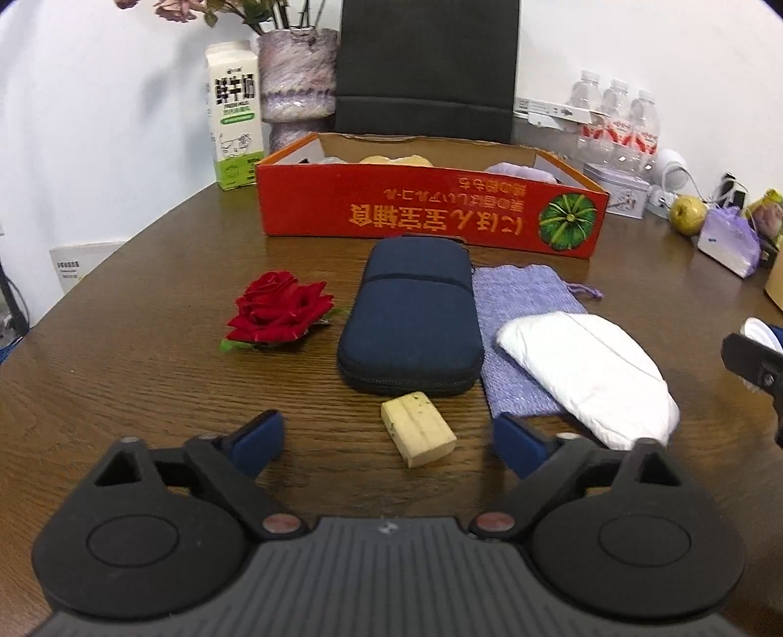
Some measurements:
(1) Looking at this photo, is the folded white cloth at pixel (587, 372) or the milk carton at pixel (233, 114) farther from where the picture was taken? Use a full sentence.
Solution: Seen from the camera, of the folded white cloth at pixel (587, 372) and the milk carton at pixel (233, 114) the further one is the milk carton.
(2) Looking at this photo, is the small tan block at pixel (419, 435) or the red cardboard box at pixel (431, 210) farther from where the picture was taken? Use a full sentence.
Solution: Seen from the camera, of the small tan block at pixel (419, 435) and the red cardboard box at pixel (431, 210) the further one is the red cardboard box.
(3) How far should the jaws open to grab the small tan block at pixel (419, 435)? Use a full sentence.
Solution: Side to side, the width of the small tan block at pixel (419, 435) is about 24 millimetres.
